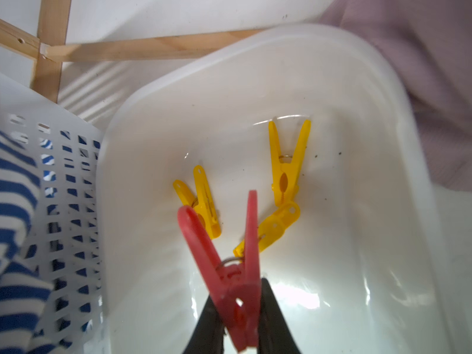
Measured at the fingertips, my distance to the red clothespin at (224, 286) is 2.6cm.
